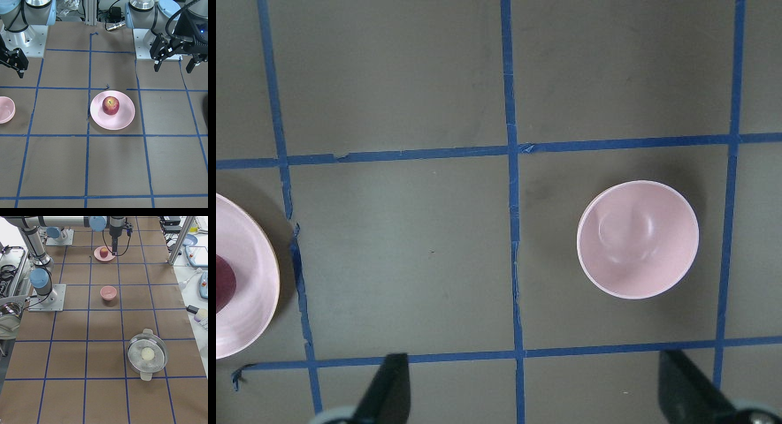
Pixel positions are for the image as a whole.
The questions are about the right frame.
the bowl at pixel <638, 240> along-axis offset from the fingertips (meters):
0.293
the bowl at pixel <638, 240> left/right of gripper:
right
